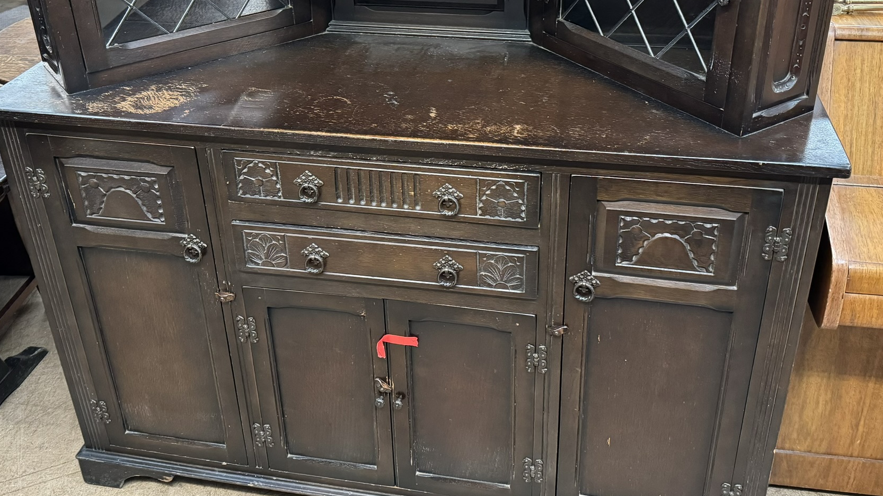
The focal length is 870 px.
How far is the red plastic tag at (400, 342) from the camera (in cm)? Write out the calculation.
Edge pixels: (376, 351), (417, 336)
True span ≈ 10.0 cm
Span in pixels = √((417 - 376)² + (351 - 336)²) = 44 px
Depth = focal length · true span / span in pixels = 870 · 10.0 / 44 = 197.7 cm
